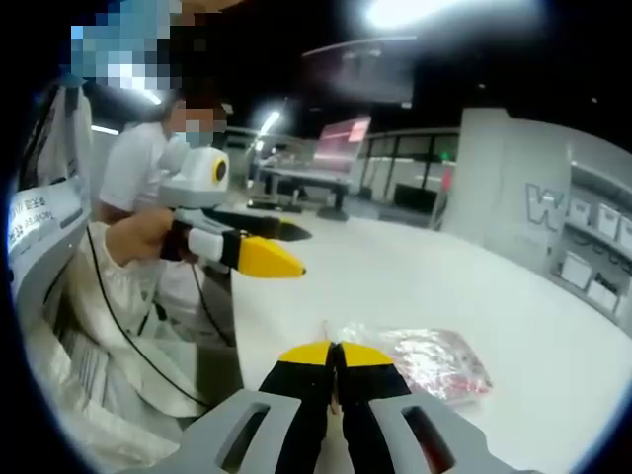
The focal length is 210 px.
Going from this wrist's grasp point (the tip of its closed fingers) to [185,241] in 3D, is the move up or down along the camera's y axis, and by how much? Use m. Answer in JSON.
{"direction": "up", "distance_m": 0.058}

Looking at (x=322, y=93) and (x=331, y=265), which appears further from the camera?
(x=322, y=93)

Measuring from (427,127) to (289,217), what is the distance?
15.036 ft

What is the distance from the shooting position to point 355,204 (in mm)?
2618

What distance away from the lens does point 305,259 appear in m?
0.303

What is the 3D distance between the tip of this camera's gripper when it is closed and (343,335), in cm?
3.5

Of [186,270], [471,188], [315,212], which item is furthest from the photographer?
[471,188]

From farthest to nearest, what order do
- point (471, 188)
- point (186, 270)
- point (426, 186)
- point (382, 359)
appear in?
1. point (426, 186)
2. point (471, 188)
3. point (186, 270)
4. point (382, 359)

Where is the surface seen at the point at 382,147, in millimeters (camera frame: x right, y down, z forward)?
(1411, -2443, 4761)

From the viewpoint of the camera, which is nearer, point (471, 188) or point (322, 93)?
point (322, 93)

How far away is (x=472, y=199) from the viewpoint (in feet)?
9.874

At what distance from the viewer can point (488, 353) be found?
0.466 ft

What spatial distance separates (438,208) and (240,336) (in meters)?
4.179

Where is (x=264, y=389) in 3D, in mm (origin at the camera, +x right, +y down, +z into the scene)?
(-23, 54, 61)

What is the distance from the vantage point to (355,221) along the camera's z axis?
0.730 meters

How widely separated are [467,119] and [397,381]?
15.441ft

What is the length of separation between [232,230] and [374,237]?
0.436 metres

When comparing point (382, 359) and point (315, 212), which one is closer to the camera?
point (382, 359)

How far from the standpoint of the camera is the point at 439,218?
356.0 cm

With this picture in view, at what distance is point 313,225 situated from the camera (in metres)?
0.525

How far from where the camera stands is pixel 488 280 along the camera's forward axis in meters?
0.381

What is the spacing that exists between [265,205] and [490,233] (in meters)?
3.590

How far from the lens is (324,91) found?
708 millimetres

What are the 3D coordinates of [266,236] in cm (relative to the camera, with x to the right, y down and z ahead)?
(-7.9, -1.0, 26.5)

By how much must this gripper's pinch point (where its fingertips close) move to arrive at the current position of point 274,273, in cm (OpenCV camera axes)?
(-4.8, -3.5, 1.5)

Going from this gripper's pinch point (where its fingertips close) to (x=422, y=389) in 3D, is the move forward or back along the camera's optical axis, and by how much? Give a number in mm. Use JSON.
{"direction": "back", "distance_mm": 22}

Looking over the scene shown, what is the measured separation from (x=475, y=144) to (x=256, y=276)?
14.373 ft
